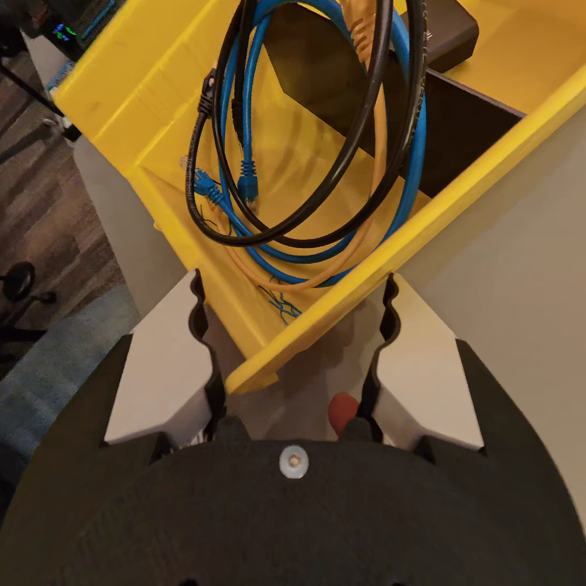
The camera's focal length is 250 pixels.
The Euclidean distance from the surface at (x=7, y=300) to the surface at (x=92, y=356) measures 197cm.
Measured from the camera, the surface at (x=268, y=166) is 21cm away.
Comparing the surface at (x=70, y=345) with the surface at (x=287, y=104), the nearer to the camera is the surface at (x=287, y=104).
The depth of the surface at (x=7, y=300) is 149cm.
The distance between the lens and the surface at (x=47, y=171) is 167cm.
